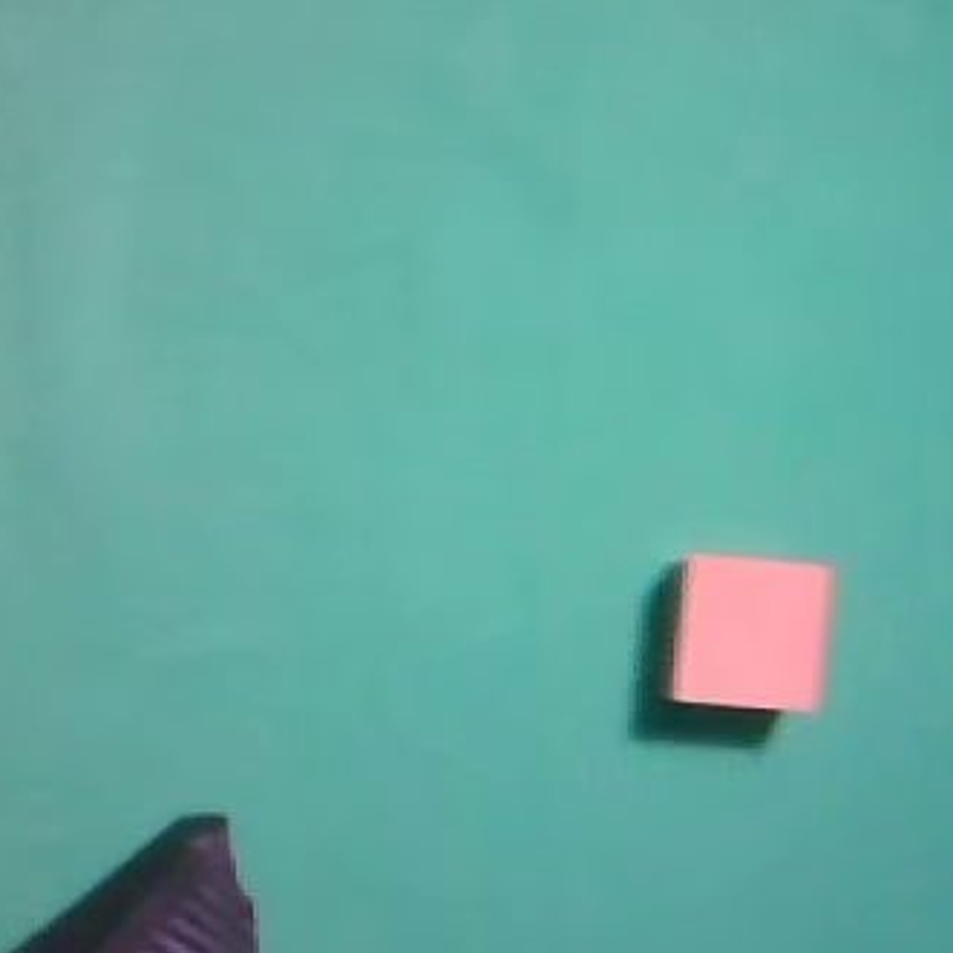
The cube @ column 752, row 637 is roughly 3 cm across.
The depth of the cube @ column 752, row 637 is 29 cm.
